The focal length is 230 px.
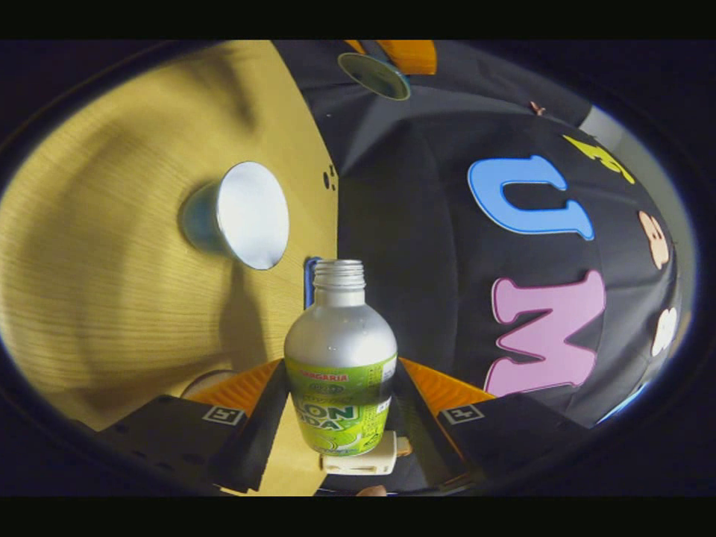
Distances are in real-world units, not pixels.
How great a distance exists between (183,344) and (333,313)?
0.361ft

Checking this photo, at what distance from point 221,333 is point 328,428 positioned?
0.12 m

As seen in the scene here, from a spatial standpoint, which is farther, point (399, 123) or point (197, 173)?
point (399, 123)

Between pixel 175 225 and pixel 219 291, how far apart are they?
74 mm

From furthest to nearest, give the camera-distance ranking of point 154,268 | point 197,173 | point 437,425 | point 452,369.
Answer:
point 452,369 > point 197,173 > point 154,268 > point 437,425

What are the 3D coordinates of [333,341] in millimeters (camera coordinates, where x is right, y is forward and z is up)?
(-12, 106, -40)

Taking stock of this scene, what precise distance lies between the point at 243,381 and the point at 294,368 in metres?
0.03

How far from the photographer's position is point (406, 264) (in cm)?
49.1

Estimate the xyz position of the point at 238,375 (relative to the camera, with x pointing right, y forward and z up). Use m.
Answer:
(-0.069, 0.103, -0.070)

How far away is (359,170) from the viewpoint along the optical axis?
1.992 feet

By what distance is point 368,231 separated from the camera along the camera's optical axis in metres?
0.54

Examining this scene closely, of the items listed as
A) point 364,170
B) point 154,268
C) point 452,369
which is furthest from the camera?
point 364,170

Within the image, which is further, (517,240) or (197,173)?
(517,240)

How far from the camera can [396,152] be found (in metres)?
0.57

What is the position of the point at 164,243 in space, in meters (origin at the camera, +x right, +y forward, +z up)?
(-0.125, 0.104, 0.023)

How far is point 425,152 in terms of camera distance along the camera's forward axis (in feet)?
1.77

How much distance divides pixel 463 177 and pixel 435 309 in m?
0.41

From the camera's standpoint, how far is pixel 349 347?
0.10m

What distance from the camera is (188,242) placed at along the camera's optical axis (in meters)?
0.13

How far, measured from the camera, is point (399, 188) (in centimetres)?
55.2

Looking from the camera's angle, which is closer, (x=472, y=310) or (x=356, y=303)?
(x=356, y=303)

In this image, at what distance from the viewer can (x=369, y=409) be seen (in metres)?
0.11

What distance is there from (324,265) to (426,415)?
103 mm
